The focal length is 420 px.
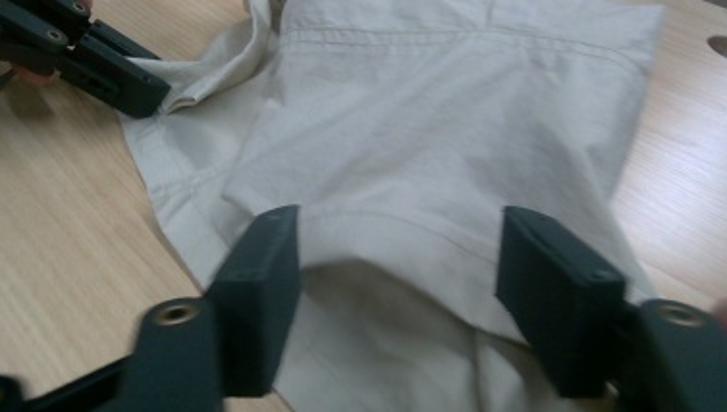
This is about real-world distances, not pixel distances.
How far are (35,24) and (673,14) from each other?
460 millimetres

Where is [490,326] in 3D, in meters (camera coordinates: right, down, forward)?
(0.040, 0.037, 0.129)

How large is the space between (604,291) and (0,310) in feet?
0.583

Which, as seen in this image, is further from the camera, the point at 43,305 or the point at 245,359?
the point at 43,305

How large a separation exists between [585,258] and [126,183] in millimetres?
178

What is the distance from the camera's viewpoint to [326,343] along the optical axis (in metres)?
0.130

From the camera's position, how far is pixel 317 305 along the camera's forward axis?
0.144m

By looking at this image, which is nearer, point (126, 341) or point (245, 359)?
point (245, 359)

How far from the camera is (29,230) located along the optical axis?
0.530 feet

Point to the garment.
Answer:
[440,104]

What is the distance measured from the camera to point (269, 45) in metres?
0.241

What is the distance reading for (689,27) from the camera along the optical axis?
0.351 m

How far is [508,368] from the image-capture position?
0.121 meters

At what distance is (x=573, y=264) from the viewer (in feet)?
0.239

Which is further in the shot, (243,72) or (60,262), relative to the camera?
(243,72)

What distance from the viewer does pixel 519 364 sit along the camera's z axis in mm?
124

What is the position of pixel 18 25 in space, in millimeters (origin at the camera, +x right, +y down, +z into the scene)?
(-133, -69, 162)

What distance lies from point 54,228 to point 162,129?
65 mm
